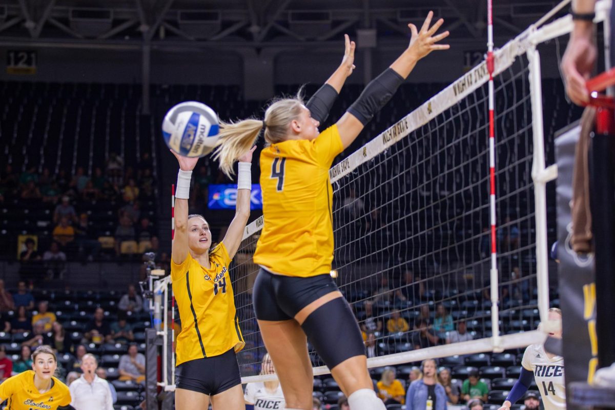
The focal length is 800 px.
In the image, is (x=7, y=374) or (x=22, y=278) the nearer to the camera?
(x=7, y=374)

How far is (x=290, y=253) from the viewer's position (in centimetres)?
389

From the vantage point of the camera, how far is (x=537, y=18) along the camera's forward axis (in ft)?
71.1

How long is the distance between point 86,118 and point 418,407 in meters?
15.9

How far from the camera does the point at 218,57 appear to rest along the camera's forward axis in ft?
79.8

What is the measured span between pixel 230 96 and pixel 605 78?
21.0m

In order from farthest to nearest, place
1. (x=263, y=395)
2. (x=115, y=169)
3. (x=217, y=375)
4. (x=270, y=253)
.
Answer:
(x=115, y=169), (x=263, y=395), (x=217, y=375), (x=270, y=253)

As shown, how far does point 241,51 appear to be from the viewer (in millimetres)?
22938

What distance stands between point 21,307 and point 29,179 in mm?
5459

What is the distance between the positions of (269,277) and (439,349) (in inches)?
44.5

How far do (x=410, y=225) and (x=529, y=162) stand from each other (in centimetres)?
325

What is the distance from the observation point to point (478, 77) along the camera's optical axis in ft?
14.6

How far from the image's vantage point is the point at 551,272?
18203mm

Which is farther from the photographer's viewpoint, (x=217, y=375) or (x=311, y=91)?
(x=311, y=91)

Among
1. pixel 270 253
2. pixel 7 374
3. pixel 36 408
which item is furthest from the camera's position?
pixel 7 374

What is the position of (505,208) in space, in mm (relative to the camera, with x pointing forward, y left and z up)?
(19547, -4850, -94)

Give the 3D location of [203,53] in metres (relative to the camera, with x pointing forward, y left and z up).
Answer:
(24.11, 3.16, 4.60)

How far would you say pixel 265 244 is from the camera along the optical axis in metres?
4.01

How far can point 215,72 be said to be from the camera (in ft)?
80.5

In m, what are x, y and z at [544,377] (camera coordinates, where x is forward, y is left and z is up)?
(7.32, -2.17, -1.58)

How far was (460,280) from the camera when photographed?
1856 cm

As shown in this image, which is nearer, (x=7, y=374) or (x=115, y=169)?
(x=7, y=374)

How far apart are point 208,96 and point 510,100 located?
8.73 m
